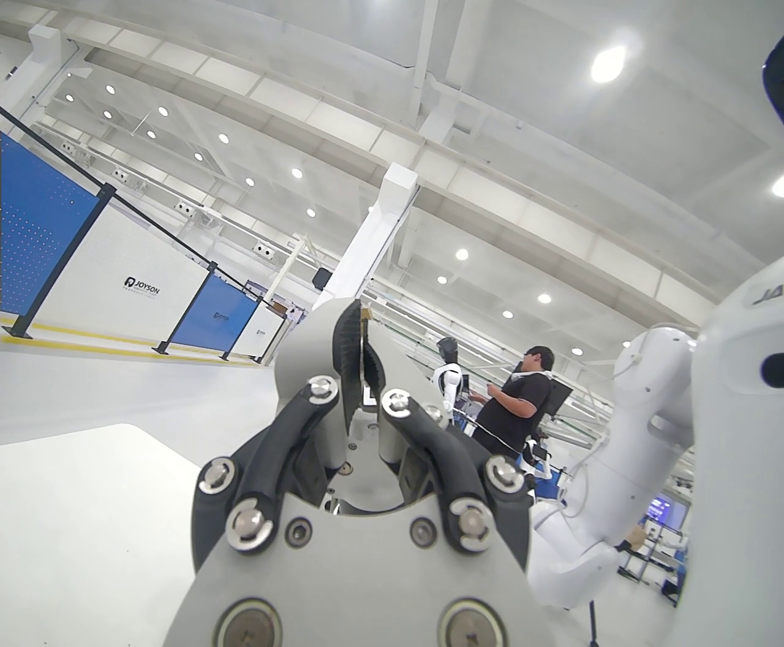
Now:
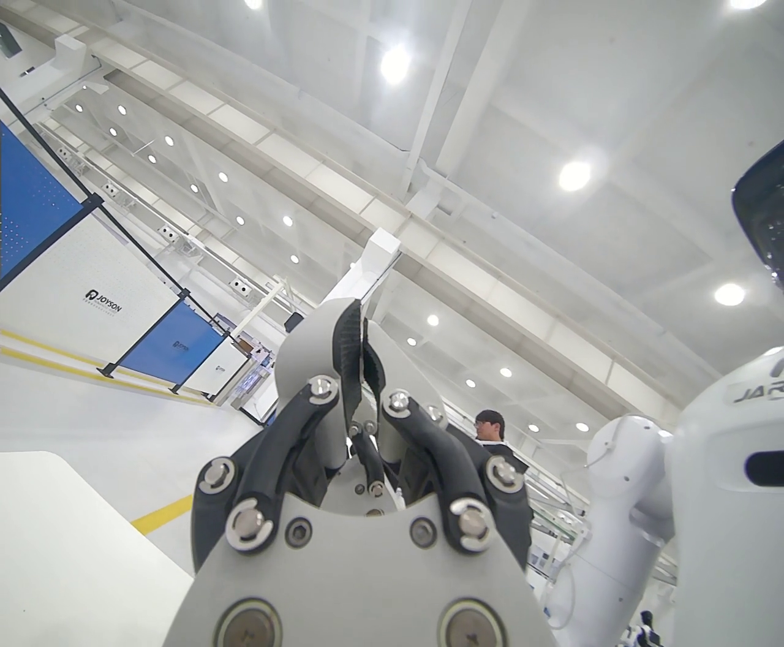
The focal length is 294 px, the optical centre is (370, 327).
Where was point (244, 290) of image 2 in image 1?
[268, 253]
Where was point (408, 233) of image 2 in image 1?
[424, 162]
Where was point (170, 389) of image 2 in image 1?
[220, 357]
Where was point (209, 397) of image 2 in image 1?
[256, 359]
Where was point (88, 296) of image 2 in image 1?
[127, 284]
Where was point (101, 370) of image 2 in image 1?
[156, 349]
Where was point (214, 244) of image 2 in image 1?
[230, 211]
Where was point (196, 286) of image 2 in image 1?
[222, 257]
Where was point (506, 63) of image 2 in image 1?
out of view
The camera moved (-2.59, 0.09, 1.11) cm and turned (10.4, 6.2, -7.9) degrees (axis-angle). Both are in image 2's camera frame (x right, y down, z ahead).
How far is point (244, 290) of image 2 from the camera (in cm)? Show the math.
In image 1: (268, 253)
Lens distortion: small
With the camera's turn undone = (268, 253) rotated by (-10.4, -6.2, 7.9) degrees = (243, 290)
Parallax in x = 243 − 244 = -1 px, too small to triangulate
Depth ≈ 669.7 cm
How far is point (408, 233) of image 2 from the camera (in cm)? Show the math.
In image 1: (424, 162)
Lens distortion: small
With the camera's turn undone = (424, 162) rotated by (-10.4, -6.2, 7.9) degrees = (405, 234)
Parallax in x = 405 − 408 = -3 px, too small to triangulate
Depth ≈ 466.2 cm
